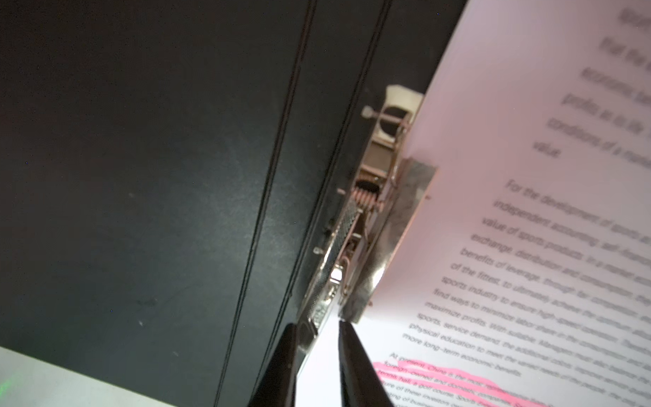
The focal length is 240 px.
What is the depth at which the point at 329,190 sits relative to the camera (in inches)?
3.36

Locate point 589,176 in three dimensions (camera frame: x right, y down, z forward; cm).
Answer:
(8.4, -0.8, 7.9)

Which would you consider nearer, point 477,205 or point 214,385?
point 477,205

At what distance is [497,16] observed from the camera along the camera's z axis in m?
0.07

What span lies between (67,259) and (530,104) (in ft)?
0.65

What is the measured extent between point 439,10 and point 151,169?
0.349ft

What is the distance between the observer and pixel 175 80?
0.246ft

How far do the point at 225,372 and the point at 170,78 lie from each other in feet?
0.47

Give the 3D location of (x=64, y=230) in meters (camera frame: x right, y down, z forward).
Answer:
(-0.119, 0.012, 0.102)

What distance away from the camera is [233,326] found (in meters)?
0.12

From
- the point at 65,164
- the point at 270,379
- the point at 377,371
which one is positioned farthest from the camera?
the point at 377,371

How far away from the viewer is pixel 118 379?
0.488 feet

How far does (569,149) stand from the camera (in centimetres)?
7.6

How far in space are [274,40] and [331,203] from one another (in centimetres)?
5.2

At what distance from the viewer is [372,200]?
0.276 ft

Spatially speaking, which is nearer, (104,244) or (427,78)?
(427,78)

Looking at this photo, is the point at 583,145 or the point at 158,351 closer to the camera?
the point at 583,145

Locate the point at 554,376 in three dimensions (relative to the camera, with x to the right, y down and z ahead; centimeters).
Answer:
(10.7, 7.5, 11.5)

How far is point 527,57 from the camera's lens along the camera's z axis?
68mm

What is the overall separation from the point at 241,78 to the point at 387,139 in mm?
50

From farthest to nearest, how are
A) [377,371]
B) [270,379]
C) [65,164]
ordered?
[377,371]
[65,164]
[270,379]

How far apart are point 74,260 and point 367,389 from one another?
14.2cm

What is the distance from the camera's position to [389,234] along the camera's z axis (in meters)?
0.09
